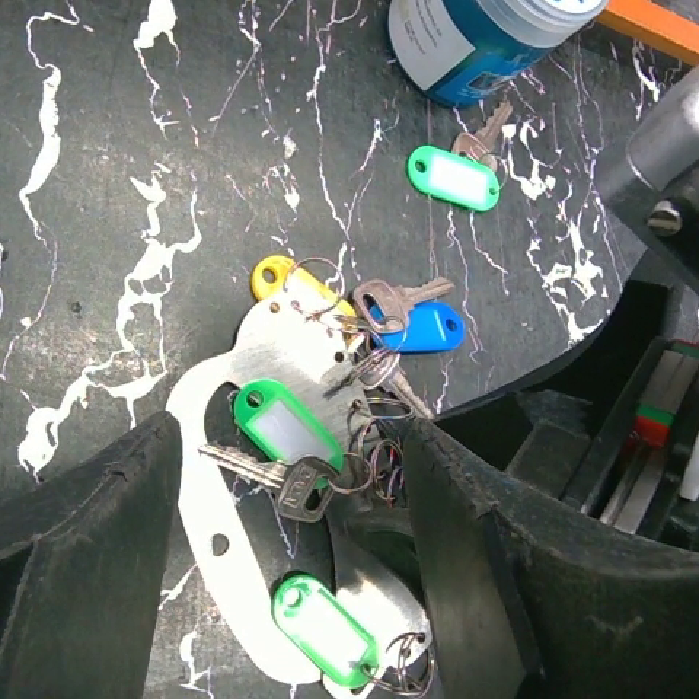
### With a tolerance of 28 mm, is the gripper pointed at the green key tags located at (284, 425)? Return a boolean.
false

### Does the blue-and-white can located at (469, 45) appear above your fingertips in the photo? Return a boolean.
true

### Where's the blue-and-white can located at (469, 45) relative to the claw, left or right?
right

